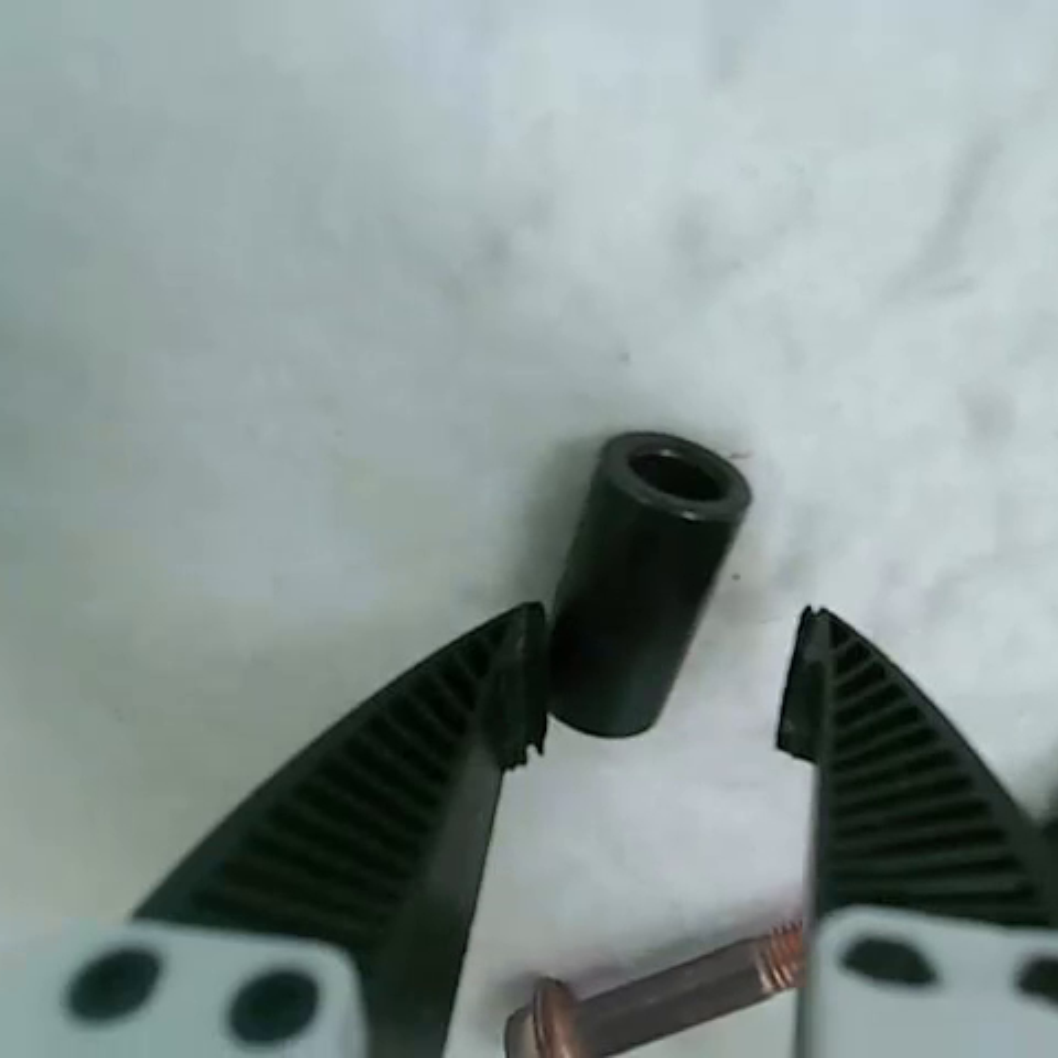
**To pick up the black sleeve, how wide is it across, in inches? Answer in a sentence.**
Side to side, the width of the black sleeve is about 0.8 inches.

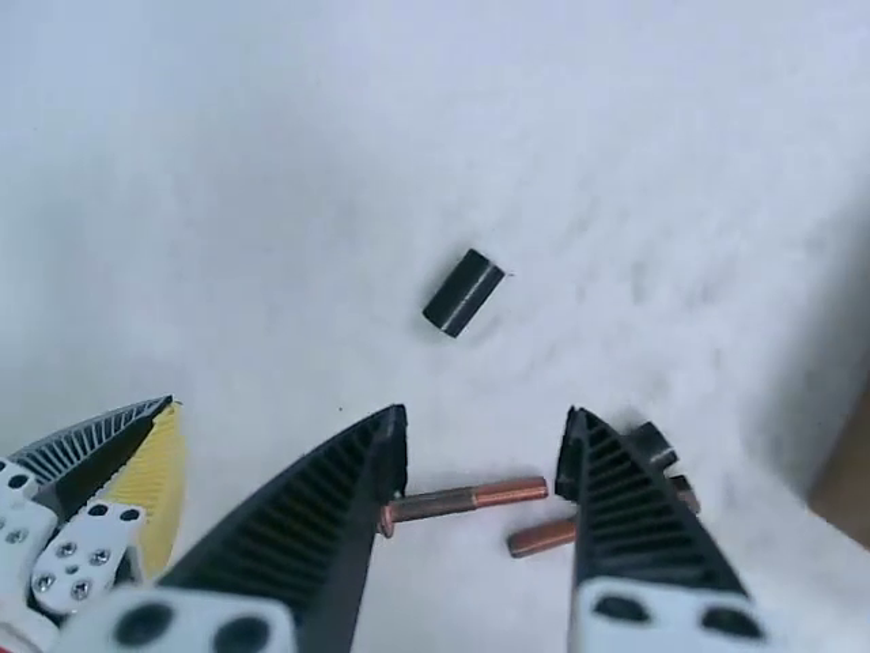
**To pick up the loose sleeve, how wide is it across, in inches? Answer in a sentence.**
Side to side, the width of the loose sleeve is about 0.7 inches.

